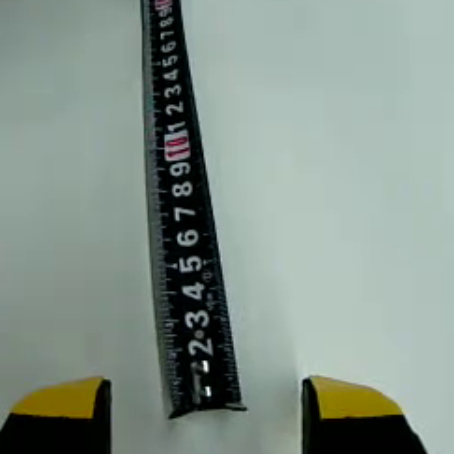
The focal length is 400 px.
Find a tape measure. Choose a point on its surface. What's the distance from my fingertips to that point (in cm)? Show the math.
Where the fingertips would meet: pixel (224, 377), depth ≈ 12.5 cm
Tape measure: pixel (185, 249), depth ≈ 14.3 cm
Forward = object depth - fingertip depth = 14.3 - 12.5 = 1.8 cm
Right of the fingertips ≈ -1.4 cm
Down from the fingertips ≈ -4.3 cm
Total distance = √(forward² + right² + down²) = √(1.8² + (-1.4)² + (-4.3)²) = 4.9 cm
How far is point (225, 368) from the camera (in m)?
0.12
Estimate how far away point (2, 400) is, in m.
0.12
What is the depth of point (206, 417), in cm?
12.7
